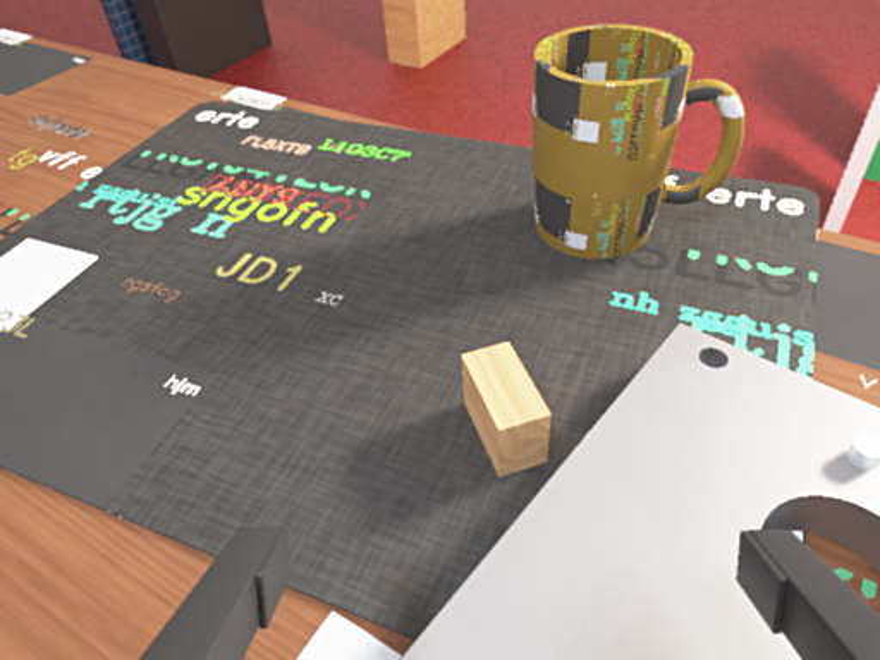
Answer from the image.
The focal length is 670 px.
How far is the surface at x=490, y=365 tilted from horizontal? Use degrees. 0
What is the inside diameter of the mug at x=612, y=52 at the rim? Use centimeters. 6.2
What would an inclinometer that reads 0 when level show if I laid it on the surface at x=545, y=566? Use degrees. 0
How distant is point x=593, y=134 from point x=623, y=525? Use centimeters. 17.4
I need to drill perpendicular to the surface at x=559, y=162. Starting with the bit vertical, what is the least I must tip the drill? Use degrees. 88
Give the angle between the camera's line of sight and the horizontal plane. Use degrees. 43
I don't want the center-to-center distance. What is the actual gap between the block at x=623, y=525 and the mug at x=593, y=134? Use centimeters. 7.4
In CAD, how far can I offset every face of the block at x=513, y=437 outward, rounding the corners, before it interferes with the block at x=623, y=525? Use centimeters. 1.3
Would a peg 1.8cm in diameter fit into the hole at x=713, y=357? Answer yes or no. no
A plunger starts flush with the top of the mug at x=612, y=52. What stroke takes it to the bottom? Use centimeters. 8.9
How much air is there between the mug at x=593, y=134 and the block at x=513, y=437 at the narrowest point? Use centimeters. 9.8
